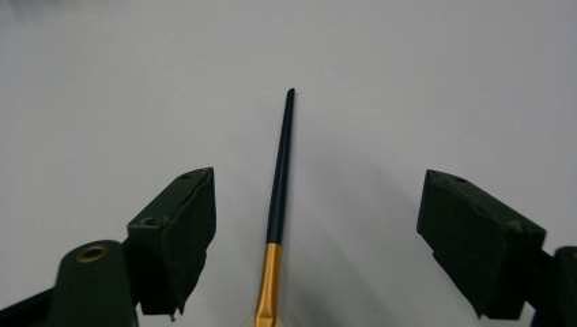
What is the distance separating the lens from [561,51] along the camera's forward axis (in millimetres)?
210

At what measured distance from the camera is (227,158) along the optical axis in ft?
0.559

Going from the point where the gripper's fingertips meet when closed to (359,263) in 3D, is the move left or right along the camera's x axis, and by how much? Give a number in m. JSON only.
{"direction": "right", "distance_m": 0.023}

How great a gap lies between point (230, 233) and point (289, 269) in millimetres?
33

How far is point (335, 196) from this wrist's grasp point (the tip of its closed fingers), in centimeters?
4.5

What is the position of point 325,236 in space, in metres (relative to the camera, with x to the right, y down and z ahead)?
(0.018, 0.035, 0.141)

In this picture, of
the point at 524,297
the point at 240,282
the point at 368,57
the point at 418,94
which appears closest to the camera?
the point at 524,297

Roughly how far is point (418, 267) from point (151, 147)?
15.8 cm

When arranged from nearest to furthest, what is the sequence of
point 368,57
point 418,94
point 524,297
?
point 524,297 → point 418,94 → point 368,57

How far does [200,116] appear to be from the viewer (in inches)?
7.52

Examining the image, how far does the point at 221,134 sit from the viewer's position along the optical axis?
0.182 meters

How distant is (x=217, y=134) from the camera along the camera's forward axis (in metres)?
0.182

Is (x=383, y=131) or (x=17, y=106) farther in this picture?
(x=17, y=106)

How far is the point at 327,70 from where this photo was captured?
0.694ft

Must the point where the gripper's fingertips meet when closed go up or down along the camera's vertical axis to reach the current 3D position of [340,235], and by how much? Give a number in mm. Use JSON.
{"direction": "down", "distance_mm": 28}

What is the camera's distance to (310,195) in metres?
0.154

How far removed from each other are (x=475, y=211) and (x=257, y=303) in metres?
0.090

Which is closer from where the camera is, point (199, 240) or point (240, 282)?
point (199, 240)

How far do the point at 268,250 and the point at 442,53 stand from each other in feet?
0.623

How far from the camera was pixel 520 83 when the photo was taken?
7.63 inches

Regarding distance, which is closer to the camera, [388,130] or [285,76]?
[388,130]

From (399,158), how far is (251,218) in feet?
0.287

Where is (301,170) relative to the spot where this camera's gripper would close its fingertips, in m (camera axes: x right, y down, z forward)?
(-0.002, -0.002, 0.051)

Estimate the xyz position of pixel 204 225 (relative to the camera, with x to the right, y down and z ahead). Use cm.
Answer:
(-2.4, 1.8, 8.7)

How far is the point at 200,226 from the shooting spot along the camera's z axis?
8.4 centimetres

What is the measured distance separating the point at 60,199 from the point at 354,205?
0.517ft

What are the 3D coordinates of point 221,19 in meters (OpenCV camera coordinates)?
(-0.059, -0.126, 0.258)
